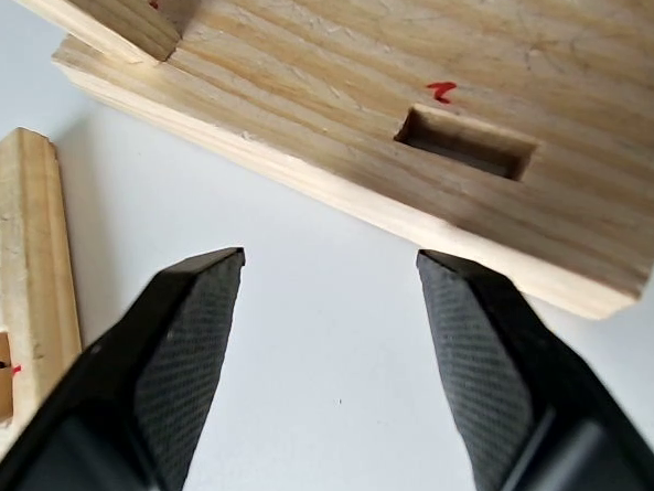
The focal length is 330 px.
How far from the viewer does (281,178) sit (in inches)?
5.50

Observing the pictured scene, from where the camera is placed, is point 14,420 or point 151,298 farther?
point 14,420

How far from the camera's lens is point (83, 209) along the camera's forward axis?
6.84 inches

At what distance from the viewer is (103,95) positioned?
17.6 cm

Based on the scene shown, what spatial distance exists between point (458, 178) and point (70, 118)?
21.5 centimetres

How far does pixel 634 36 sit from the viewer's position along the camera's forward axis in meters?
0.099

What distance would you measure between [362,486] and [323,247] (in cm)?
8.1

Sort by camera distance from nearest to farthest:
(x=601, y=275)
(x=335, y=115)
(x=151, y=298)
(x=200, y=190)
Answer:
(x=151, y=298), (x=601, y=275), (x=335, y=115), (x=200, y=190)

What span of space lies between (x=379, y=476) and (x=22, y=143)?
0.711 ft

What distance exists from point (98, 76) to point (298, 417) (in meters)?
0.172

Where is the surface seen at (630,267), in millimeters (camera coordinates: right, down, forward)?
(79, 6, 86)

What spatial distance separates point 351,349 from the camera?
0.118m

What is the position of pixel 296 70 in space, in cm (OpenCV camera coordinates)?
(-1.1, -6.6, 12.6)

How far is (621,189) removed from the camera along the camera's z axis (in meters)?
0.091

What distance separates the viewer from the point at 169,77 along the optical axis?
14.2cm

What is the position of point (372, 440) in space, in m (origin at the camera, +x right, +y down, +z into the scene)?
(0.015, 0.064, 0.109)

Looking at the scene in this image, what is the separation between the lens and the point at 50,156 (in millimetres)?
179

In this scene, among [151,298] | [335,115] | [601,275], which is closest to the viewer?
[151,298]

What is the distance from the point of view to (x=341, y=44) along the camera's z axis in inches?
4.88

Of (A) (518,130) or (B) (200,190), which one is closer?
(A) (518,130)

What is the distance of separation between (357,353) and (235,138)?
0.092 m

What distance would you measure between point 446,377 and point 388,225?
0.059 m
